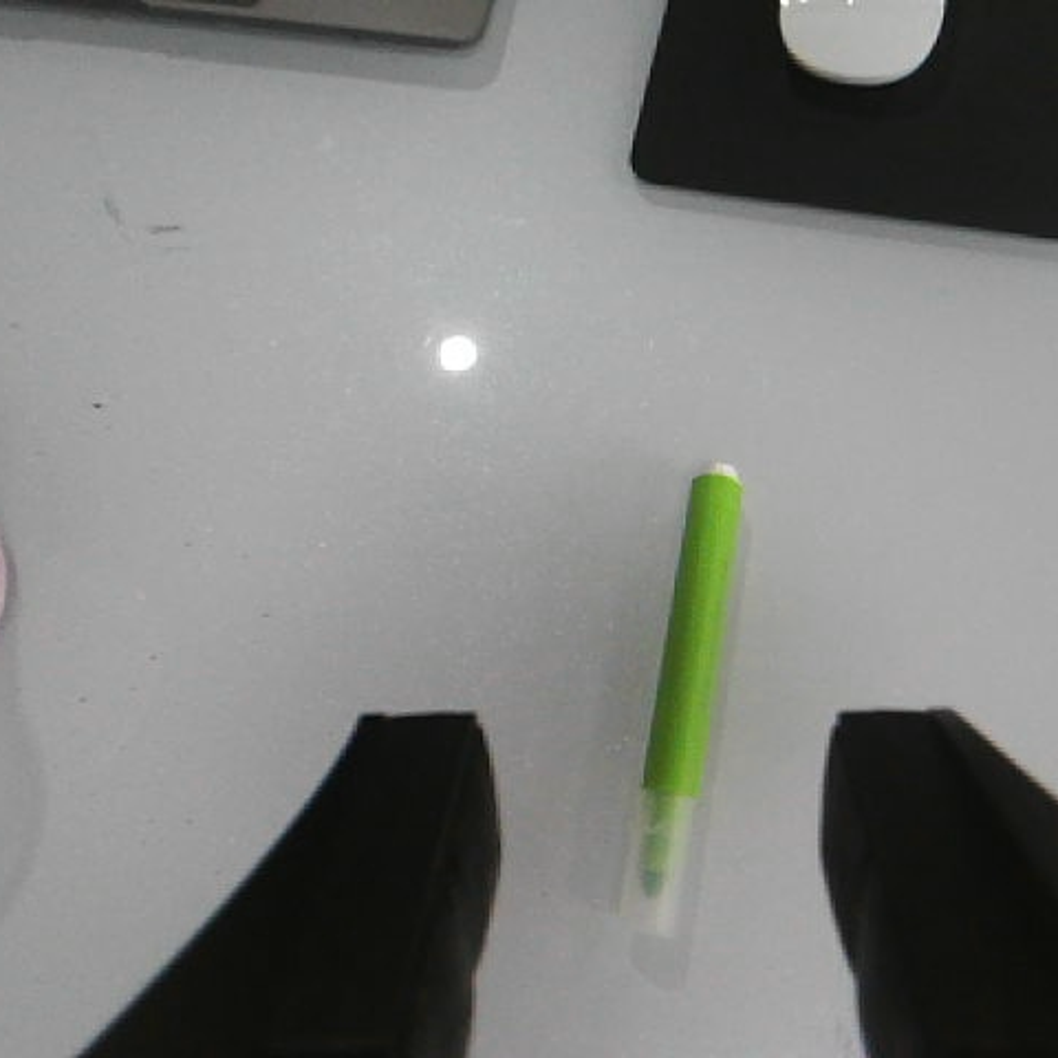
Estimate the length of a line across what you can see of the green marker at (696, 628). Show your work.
Physical span ~ 13.1 cm
Endpoints: (648, 926), (723, 465)
Apparent span = sqrt((723 - 648)**2 + (926 - 465)**2) = 467 px
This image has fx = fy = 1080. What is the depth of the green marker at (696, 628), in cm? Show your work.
Distance from the camera = focal length * physical span / apparent span = 1080 * 13.1 / 467 = 30.3 cm
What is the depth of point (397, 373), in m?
0.354
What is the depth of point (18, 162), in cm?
38.7
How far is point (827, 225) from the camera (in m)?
0.371
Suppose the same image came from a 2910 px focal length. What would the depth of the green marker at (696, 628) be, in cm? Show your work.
Distance from the camera = focal length * physical span / apparent span = 2910 * 13.1 / 467 = 81.6 cm
